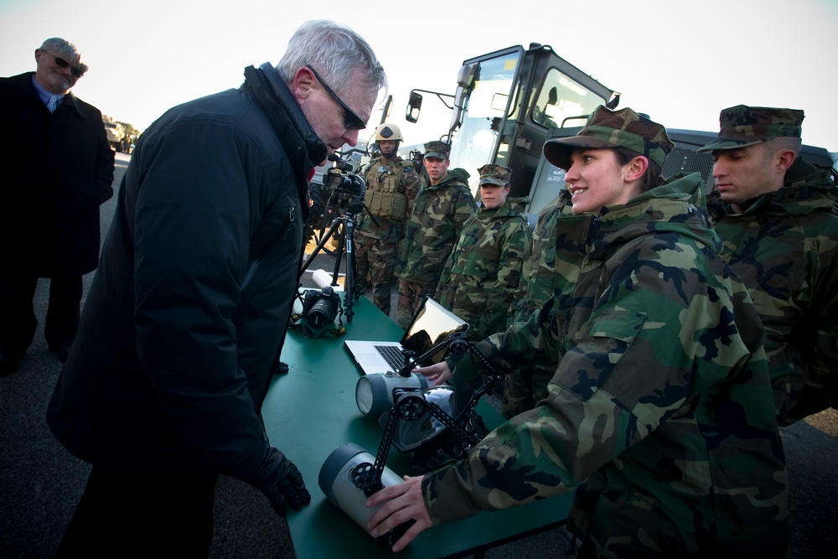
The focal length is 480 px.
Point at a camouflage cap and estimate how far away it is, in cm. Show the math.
Location: (612, 137)
Edge pixels: (544, 145), (664, 131)
Size in the image = √((664 - 544)² + (145 - 131)²) = 121 px
True size ≈ 28.6 cm
Depth = focal length · true size / size in the image = 480 · 28.6 / 121 = 113.5 cm
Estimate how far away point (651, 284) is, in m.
0.88
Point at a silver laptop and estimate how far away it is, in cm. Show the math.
Location: (411, 340)
Edge pixels: (358, 364), (458, 317)
Size in the image = √((458 - 358)² + (364 - 317)²) = 110 px
True size ≈ 38.7 cm
Depth = focal length · true size / size in the image = 480 · 38.7 / 110 = 168.9 cm
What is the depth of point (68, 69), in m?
2.05
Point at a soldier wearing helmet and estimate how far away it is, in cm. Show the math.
Location: (385, 211)
Edge pixels: (375, 305), (394, 124)
Size in the image = √((394 - 375)² + (305 - 124)²) = 182 px
True size ≈ 150.4 cm
Depth = focal length · true size / size in the image = 480 · 150.4 / 182 = 396.7 cm
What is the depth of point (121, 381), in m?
0.89
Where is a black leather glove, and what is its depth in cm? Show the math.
Location: (282, 483)
Edge pixels: (268, 452), (297, 509)
Size in the image = √((297 - 268)² + (509 - 452)²) = 64 px
True size ≈ 13.2 cm
Depth = focal length · true size / size in the image = 480 · 13.2 / 64 = 99.0 cm
